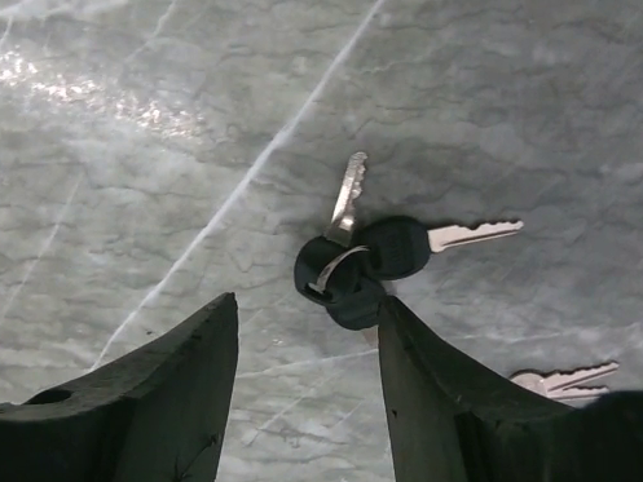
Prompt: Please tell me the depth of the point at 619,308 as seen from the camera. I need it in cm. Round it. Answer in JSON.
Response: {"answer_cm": 18}

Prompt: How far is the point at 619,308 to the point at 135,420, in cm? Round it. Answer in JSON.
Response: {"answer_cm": 18}

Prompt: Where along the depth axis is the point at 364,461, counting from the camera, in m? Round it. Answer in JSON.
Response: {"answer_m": 0.23}

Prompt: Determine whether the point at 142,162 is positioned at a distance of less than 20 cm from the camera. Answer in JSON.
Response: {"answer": true}

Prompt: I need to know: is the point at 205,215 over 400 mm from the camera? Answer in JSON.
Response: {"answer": false}

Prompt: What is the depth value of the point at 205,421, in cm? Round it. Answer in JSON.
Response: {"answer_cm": 11}

